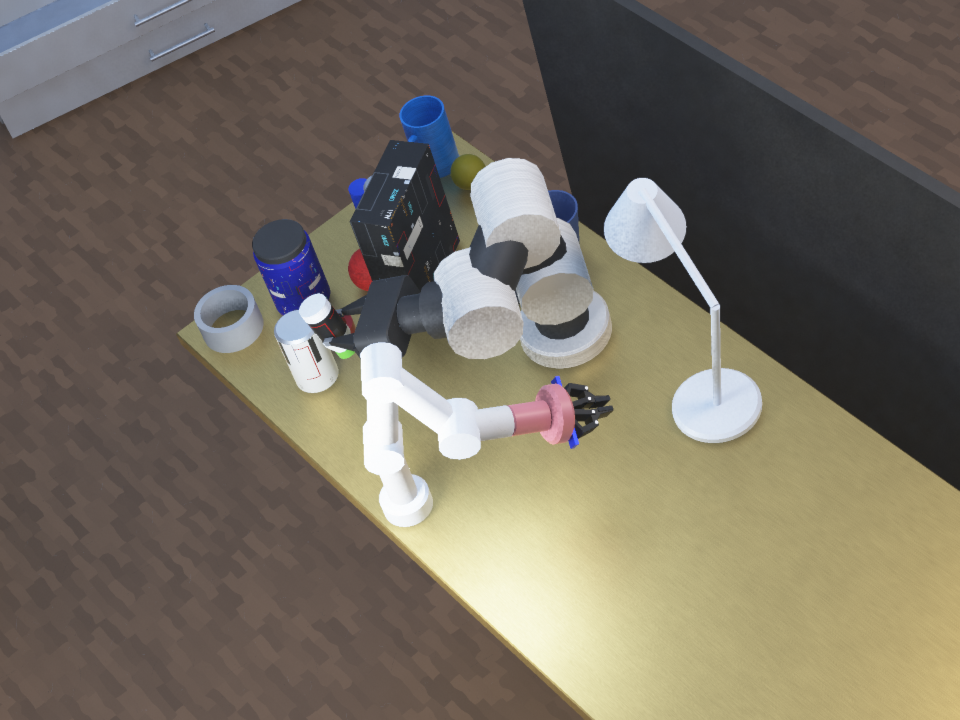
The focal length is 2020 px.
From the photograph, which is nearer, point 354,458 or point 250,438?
point 354,458

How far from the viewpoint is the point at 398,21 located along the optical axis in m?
4.58

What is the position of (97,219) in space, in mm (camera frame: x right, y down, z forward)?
(-829, -305, 4374)

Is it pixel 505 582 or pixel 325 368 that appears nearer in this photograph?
pixel 505 582

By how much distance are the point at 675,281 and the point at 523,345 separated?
0.62m

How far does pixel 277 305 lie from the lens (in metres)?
3.08

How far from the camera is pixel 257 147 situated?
4411mm

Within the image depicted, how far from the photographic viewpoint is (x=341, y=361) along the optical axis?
302.1 cm

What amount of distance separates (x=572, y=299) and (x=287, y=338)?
0.42 meters

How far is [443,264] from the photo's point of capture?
2.74 meters

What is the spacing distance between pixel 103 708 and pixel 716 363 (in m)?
1.45

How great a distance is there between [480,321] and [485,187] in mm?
192

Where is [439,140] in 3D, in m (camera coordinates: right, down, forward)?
(-0.064, -0.345, 3.167)

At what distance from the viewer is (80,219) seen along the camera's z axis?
14.387ft

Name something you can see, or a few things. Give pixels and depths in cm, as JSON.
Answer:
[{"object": "jar", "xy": [288, 264], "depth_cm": 299.7}, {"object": "ball", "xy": [466, 170], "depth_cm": 314.9}]

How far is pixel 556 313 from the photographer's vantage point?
2.84m

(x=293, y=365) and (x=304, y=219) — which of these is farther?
(x=304, y=219)

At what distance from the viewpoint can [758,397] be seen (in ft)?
9.16
